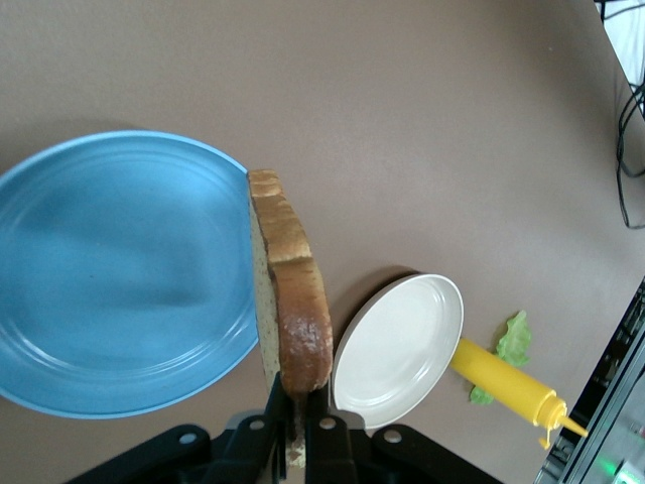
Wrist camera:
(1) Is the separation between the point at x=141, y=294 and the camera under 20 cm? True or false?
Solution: False.
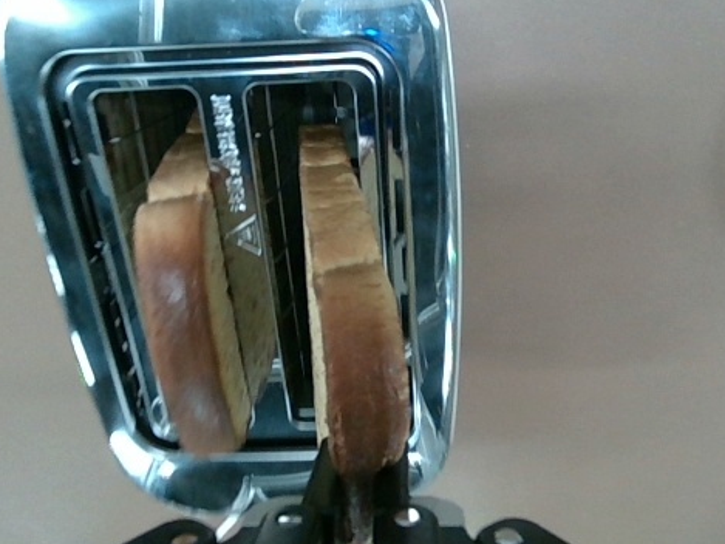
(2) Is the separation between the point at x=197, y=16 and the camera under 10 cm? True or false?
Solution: False.
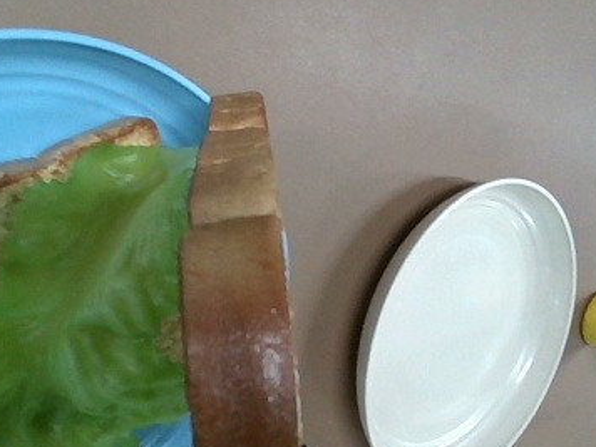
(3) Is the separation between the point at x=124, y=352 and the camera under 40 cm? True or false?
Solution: True.
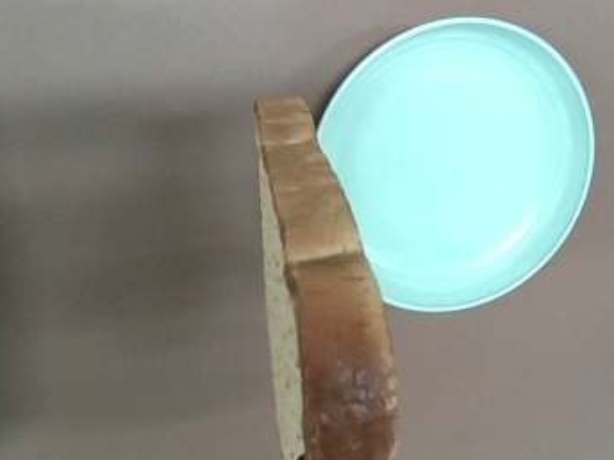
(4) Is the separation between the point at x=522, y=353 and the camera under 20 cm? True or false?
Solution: False.
